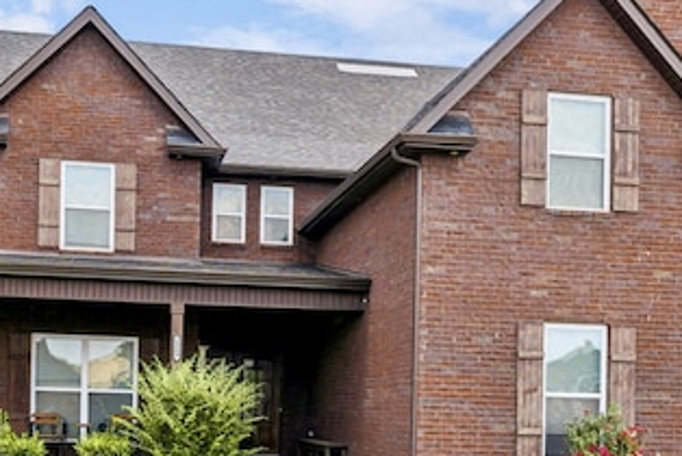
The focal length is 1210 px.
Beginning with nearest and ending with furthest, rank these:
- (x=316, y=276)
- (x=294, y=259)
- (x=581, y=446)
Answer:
1. (x=581, y=446)
2. (x=316, y=276)
3. (x=294, y=259)

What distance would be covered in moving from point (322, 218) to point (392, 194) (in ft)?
11.3

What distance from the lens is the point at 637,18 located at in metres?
15.5

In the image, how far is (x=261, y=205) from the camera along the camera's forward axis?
2094 cm

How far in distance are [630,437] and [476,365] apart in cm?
201

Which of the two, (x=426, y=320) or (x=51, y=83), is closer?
(x=426, y=320)

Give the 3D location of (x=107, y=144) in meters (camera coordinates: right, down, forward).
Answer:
(-3.73, -1.33, 19.22)

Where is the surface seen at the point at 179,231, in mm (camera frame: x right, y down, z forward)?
(-2622, 53, 19502)

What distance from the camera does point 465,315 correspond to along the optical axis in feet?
49.4

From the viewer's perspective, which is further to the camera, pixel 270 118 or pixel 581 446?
pixel 270 118

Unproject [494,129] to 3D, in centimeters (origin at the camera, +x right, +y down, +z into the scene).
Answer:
(192, -124, 1542)

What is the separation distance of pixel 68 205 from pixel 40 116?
4.82 ft

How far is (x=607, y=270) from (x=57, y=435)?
8.88 m

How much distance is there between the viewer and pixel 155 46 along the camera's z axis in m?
24.3

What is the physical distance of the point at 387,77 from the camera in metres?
24.9

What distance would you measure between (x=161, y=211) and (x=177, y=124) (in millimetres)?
1425

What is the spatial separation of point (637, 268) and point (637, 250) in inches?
8.7

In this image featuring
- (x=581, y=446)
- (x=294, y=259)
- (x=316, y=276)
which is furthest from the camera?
(x=294, y=259)

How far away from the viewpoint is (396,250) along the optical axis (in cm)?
1613

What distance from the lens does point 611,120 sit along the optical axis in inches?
620

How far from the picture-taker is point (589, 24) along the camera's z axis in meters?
15.8

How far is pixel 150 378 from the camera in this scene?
15.6 meters
